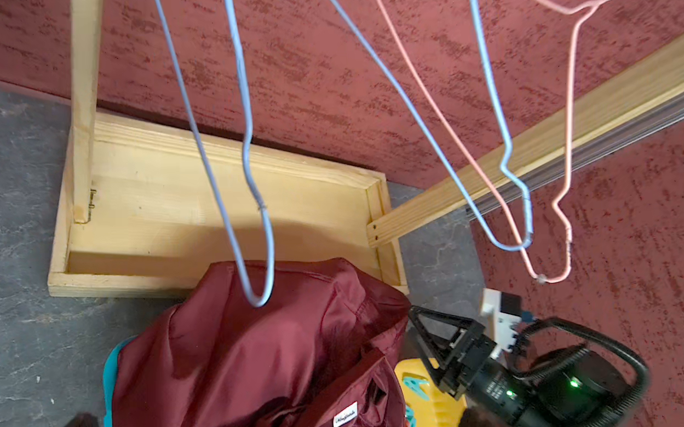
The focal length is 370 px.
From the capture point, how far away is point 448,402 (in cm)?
68.0

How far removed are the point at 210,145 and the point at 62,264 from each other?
271 millimetres

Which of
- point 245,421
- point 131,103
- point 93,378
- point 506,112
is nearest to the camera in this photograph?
point 245,421

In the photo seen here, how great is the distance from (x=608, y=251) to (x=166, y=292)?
81.0cm

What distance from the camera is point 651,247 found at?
0.751 meters

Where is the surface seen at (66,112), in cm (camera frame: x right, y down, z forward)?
(-41.3, -14.3, 49.5)

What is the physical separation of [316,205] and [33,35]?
0.497 m

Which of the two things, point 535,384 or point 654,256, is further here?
point 654,256

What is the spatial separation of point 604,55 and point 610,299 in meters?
0.421

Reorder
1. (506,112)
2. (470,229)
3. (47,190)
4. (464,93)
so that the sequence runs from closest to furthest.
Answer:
(47,190)
(464,93)
(506,112)
(470,229)

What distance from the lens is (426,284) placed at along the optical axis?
32.11 inches

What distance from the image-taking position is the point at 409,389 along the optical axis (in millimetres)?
679

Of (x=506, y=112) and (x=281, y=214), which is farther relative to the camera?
(x=506, y=112)

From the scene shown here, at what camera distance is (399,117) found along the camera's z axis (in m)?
0.675

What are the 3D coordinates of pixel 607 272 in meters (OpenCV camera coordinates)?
(0.494, 0.106, 0.795)

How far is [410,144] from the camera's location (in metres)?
0.752

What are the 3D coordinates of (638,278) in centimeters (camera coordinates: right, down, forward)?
(52.0, 11.0, 75.7)

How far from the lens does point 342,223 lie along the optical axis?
73.3cm

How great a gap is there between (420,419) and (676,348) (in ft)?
1.401

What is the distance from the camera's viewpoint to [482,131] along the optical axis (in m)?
0.748

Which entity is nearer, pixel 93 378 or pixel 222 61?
pixel 93 378

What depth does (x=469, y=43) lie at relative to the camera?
0.552m

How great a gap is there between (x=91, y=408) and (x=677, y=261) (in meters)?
0.922
